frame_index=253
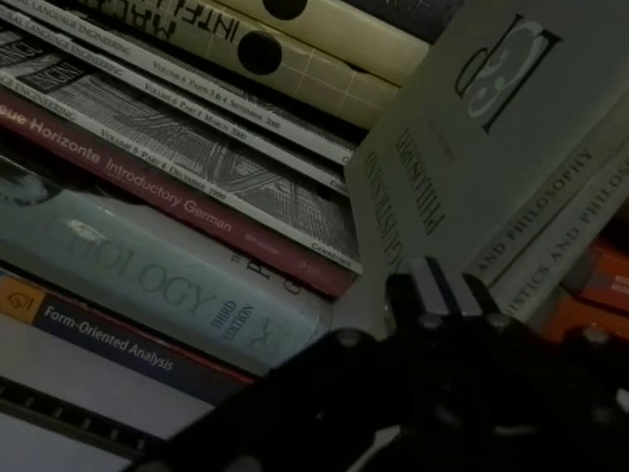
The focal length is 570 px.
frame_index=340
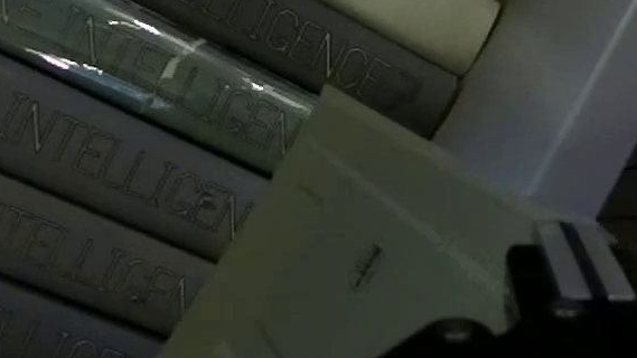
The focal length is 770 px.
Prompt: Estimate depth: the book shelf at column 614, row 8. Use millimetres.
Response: Around 234 millimeters.

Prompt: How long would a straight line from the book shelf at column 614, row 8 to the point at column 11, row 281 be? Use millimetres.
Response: approx 259 millimeters

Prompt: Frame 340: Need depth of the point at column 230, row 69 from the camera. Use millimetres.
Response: The depth is 336 millimeters.

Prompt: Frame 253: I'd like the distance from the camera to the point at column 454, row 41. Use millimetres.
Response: Approximately 270 millimeters.

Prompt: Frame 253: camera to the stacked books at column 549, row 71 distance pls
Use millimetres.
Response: Close to 183 millimeters.

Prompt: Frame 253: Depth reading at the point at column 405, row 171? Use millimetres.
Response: 250 millimeters or so.

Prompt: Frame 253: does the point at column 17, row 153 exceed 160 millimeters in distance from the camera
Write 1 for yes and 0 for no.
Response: 1

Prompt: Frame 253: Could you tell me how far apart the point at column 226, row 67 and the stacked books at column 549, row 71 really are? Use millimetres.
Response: Approximately 180 millimeters.

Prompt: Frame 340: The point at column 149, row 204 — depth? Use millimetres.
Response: It's roughly 334 millimeters from the lens.

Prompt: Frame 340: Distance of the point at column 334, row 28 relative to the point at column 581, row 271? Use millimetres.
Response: That's roughly 227 millimeters.

